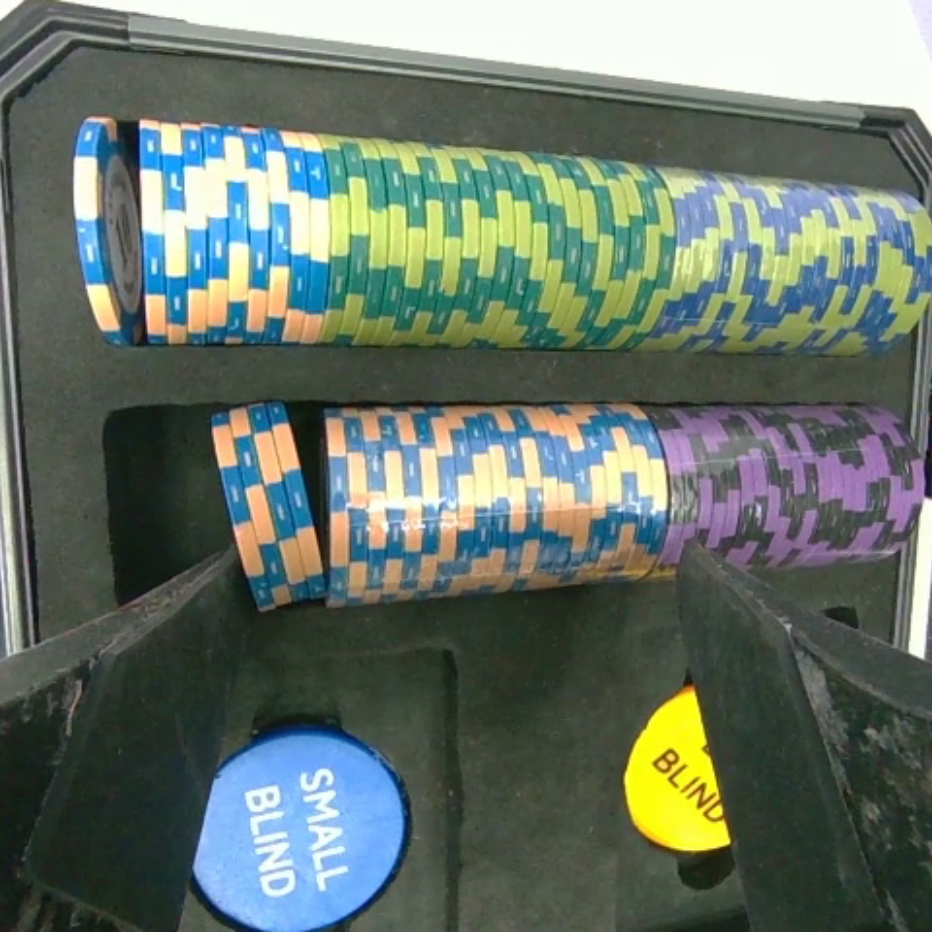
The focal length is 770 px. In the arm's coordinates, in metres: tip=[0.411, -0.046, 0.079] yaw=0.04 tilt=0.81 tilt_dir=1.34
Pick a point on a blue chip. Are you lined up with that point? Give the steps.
Blue chip: at (303, 839)
Going straight down, the gripper lands at: (465, 570)
Error right in the image ≈ -0.033 m
Error up in the image ≈ -0.067 m
Image right, in the arm's axes = (cos(yaw), sin(yaw)) = (cos(0.04), sin(0.04)) = (0.999, 0.040)
Image up, in the arm's axes = (-sin(yaw), cos(yaw)) = (-0.040, 0.999)
Move = error right * image right + error up * image up = -0.033 * (0.999, 0.040) + (-0.067) * (-0.040, 0.999) = (-0.030, -0.068) m
Goal = tip + move = (0.411, -0.046) + (-0.030, -0.068) = (0.381, -0.114) m
Distance to move = sqrt((-0.030)^2 + (-0.068)^2) = 0.074 m
Lined up (within 0.02 m)? 0.074 >= 0.02, so no
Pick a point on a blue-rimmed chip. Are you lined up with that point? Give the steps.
Blue-rimmed chip: at (105, 202)
Going straight down, the gripper lands at: (465, 570)
Error right in the image ≈ -0.059 m
Error up in the image ≈ 0.067 m
Image right, in the arm's axes = (cos(yaw), sin(yaw)) = (cos(0.04), sin(0.04)) = (0.999, 0.040)
Image up, in the arm's axes = (-sin(yaw), cos(yaw)) = (-0.040, 0.999)
Move = error right * image right + error up * image up = -0.059 * (0.999, 0.040) + 0.067 * (-0.040, 0.999) = (-0.062, 0.065) m
Goal = tip + move = (0.411, -0.046) + (-0.062, 0.065) = (0.349, 0.019) m
Distance to move = sqrt((-0.062)^2 + 0.065^2) = 0.090 m
Lined up (within 0.02 m)? 0.090 >= 0.02, so no
